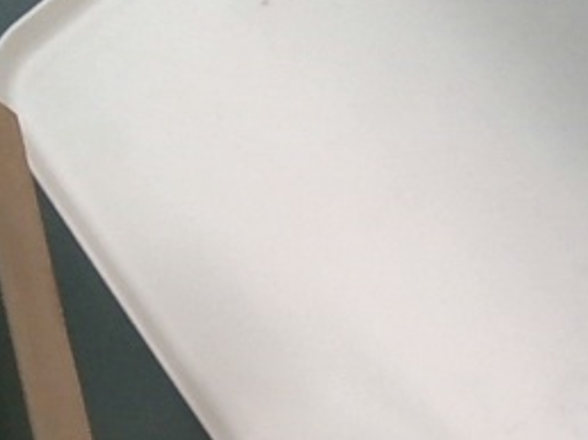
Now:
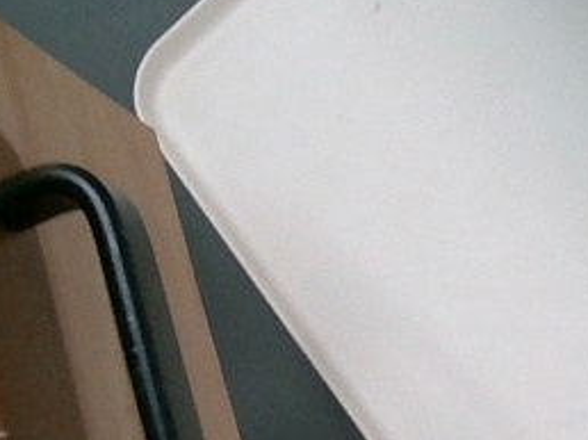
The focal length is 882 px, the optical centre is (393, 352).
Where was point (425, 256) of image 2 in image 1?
[310, 274]
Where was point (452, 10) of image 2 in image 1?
[347, 9]
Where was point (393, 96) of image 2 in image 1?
[279, 99]
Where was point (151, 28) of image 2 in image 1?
[10, 9]
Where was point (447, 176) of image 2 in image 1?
[337, 188]
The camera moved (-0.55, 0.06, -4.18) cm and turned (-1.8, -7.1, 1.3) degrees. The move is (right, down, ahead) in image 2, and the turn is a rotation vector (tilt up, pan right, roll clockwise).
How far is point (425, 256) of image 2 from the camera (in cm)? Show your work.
Same point in image 1: (310, 274)
Lens distortion: small
Corrected for the turn = (310, 274) rotated by (1.8, 7.1, -1.3) degrees = (417, 247)
Parallax in y = 247 - 256 = -9 px, too small to triangulate
Depth ≈ 45.8 cm
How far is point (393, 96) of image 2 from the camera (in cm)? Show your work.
Same point in image 1: (279, 99)
Lens distortion: small
Corrected for the turn = (279, 99) rotated by (1.8, 7.1, -1.3) degrees = (382, 72)
Parallax in y = 72 - 96 = -24 px
Pixels from centre = 72 - 352 = -280 px
Depth = (focal length · move down - pixels from centre · move ahead) / parallax = (882 · 0.06 - (-280) · (-4.18)) / (-24) = (52.92 - 1170.4) / (-24) = -1117.48 / (-24) = 46.6 cm
